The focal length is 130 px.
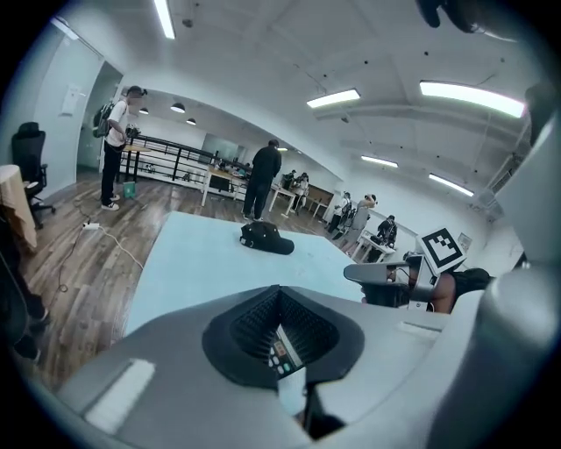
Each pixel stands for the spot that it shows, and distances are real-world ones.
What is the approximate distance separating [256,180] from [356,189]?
438.9 cm

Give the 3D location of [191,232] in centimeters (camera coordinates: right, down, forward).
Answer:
(-36.7, 4.0, 48.9)

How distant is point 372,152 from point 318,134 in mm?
1966

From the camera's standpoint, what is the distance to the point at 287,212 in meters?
4.256

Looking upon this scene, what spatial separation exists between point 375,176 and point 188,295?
602.9 cm

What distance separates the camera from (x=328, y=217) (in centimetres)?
570.5

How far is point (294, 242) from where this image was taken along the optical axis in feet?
2.715

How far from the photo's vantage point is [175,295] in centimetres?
25.0

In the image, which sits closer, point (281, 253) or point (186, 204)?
point (281, 253)

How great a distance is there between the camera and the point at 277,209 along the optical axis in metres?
4.568

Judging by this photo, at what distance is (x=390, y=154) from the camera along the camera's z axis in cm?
319.5

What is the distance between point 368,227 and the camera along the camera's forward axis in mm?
4517

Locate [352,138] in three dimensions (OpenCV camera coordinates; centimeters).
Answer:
(242.9, -284.7, 365.9)

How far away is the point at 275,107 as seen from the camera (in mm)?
2926

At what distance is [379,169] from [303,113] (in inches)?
138.33

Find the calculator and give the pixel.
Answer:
[285,351]

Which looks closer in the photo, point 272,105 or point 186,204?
point 186,204

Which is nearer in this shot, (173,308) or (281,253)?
(173,308)
